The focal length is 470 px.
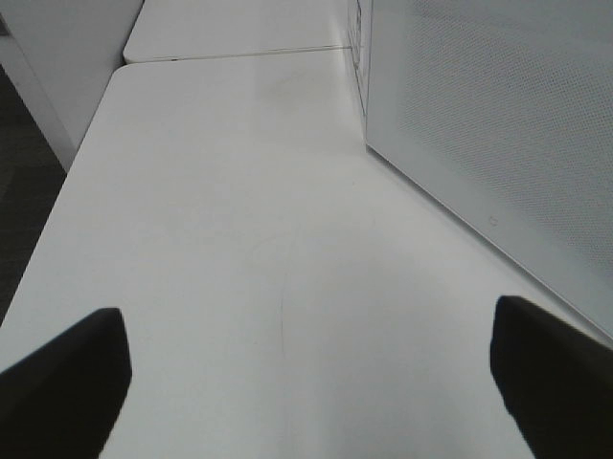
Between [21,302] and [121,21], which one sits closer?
[21,302]

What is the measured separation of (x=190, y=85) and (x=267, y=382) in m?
0.43

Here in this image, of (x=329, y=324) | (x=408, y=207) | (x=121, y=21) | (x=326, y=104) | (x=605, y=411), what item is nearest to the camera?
(x=605, y=411)

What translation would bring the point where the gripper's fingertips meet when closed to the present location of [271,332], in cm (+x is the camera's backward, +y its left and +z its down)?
(-27.4, 2.8, 7.2)

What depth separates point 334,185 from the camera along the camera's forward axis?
503mm

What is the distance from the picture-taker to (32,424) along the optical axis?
0.08 metres

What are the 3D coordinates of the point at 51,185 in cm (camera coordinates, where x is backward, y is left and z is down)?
(-156.3, 83.1, -7.4)

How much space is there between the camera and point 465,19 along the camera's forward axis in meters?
0.33

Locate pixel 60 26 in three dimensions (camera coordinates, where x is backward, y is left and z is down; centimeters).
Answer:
(-54.9, 28.0, -21.0)

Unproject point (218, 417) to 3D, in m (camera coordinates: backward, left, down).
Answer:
(-0.352, 0.063, 0.155)

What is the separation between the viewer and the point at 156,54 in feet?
2.31

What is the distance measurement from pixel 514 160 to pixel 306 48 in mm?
416

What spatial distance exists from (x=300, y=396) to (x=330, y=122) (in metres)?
0.33

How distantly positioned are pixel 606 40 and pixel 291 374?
30.1 cm

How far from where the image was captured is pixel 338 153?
0.54 metres

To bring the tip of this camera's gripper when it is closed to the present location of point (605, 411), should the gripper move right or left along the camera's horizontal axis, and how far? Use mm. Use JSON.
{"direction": "right", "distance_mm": 50}

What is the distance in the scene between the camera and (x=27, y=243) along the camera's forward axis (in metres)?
1.41

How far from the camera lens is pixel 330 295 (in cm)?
41.3

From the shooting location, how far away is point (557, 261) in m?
0.37

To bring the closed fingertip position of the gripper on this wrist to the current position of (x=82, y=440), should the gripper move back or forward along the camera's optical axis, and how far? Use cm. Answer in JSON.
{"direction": "back", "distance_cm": 2.3}

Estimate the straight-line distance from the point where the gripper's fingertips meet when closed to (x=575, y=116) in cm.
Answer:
25.8

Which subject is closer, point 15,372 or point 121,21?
point 15,372

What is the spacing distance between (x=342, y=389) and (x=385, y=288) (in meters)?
0.10

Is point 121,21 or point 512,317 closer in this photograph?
point 512,317

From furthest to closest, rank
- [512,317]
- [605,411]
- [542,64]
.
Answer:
1. [542,64]
2. [512,317]
3. [605,411]

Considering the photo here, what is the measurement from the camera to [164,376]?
376 mm

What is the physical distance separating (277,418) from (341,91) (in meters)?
0.41
